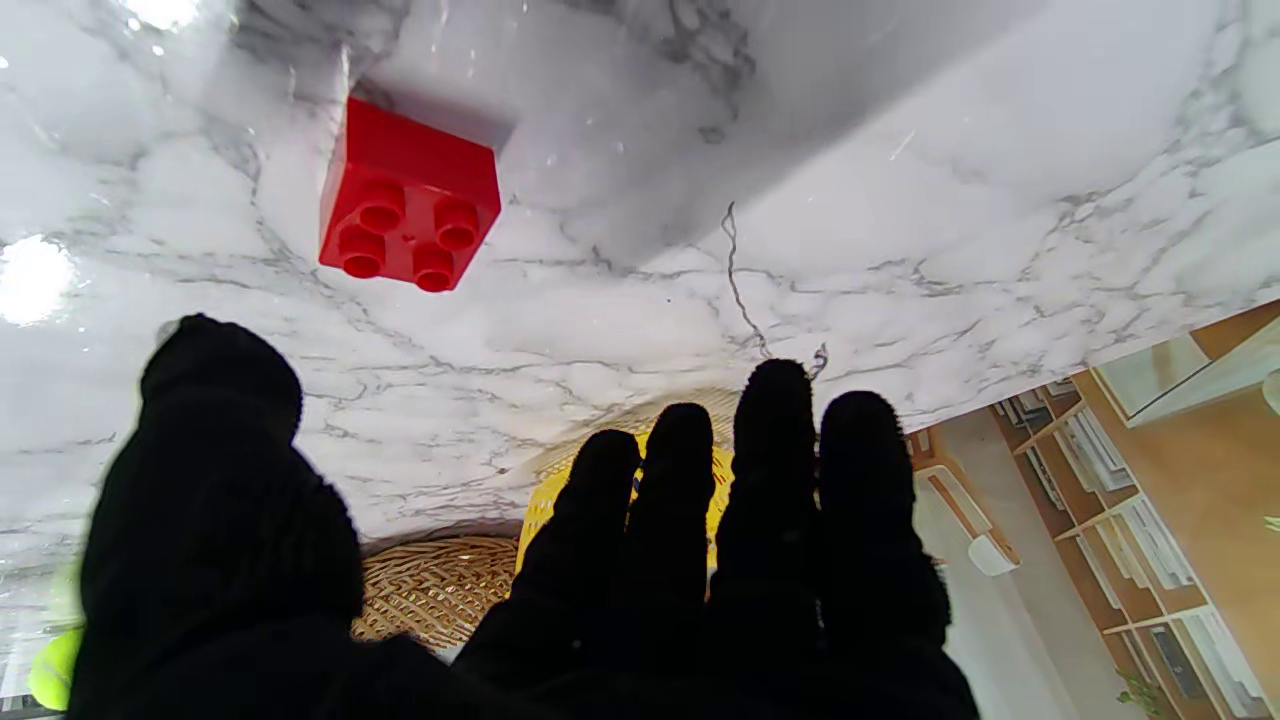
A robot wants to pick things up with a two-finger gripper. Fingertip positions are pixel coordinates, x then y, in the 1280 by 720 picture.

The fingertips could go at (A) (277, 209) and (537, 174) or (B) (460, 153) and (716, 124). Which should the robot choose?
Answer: A

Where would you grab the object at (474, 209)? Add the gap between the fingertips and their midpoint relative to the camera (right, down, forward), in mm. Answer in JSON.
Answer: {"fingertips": [[269, 142], [513, 212]], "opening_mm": 53, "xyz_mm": [-51, -46, 125]}

